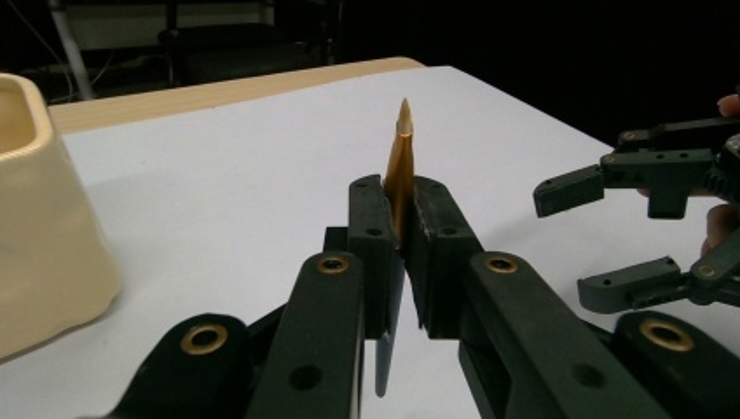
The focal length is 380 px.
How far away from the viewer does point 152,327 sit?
209 millimetres

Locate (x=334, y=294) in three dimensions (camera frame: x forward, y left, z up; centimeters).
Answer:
(6.7, 0.6, -1.5)

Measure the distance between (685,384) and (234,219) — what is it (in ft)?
0.90

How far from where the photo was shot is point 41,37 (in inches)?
59.52

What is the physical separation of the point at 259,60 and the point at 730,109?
3.485ft

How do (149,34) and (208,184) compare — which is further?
(149,34)

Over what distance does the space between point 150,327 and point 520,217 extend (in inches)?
11.69

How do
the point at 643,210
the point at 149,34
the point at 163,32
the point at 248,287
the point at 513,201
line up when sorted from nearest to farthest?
1. the point at 248,287
2. the point at 513,201
3. the point at 643,210
4. the point at 163,32
5. the point at 149,34

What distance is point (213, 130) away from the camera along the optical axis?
372 millimetres

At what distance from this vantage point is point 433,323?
3.41 inches

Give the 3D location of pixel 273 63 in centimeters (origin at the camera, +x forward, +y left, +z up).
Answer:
(106.5, 26.8, 41.0)

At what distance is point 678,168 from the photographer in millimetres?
199

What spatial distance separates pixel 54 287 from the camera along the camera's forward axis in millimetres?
177

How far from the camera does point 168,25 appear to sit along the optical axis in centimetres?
89.0

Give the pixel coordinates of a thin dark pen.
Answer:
(400, 164)

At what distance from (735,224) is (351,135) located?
0.31 m

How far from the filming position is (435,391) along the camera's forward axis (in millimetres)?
207

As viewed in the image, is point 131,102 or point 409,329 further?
point 131,102
